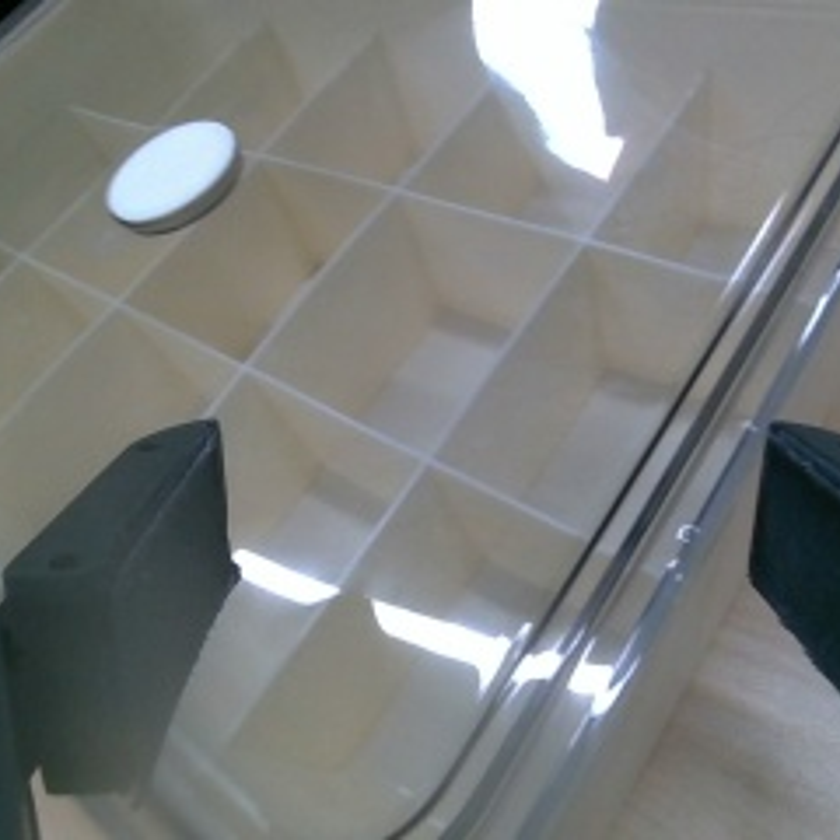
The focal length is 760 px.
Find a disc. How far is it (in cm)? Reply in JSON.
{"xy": [176, 173], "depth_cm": 18.2}
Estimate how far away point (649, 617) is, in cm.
9.5
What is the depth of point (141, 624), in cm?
7.1
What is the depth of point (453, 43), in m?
0.235
